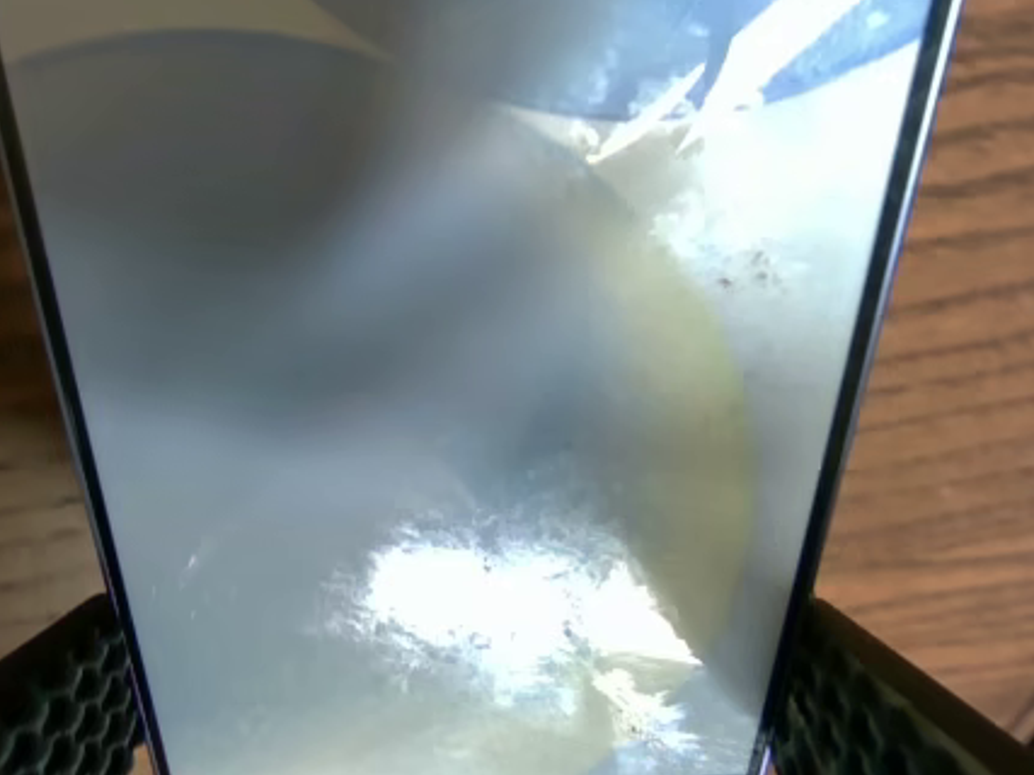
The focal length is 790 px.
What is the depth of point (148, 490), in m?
0.078
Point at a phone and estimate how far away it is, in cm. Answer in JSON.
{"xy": [463, 182], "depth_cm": 6.6}
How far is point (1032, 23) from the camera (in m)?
0.099
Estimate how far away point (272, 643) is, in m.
0.086
